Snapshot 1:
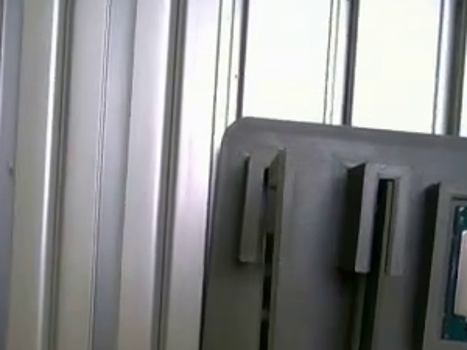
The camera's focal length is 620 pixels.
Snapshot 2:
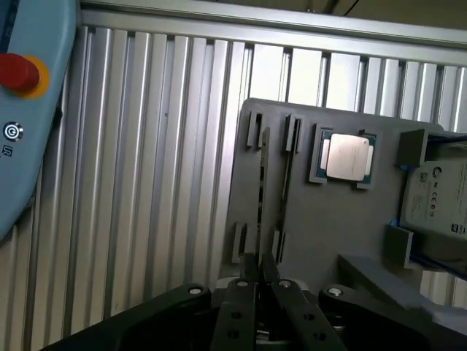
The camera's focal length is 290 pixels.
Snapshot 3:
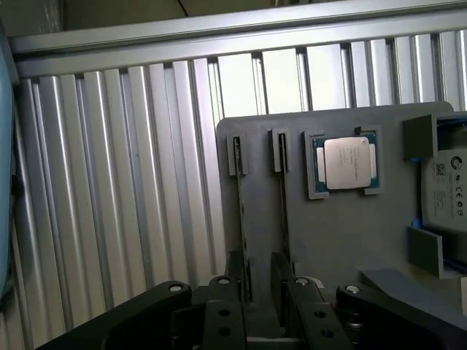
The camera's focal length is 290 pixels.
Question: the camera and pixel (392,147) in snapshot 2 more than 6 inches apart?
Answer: yes

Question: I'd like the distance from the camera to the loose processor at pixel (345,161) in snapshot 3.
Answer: It's about 9 inches away.

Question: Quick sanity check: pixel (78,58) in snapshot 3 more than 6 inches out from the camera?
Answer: yes

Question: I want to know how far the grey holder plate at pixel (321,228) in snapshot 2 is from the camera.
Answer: That's 11 inches.

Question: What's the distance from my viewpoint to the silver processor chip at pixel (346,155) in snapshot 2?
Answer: Depth: 11 inches.

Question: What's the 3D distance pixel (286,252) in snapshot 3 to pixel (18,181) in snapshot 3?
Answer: 10 inches

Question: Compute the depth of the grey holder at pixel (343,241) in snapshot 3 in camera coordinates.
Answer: The camera is 10 inches from the grey holder at pixel (343,241) in snapshot 3.

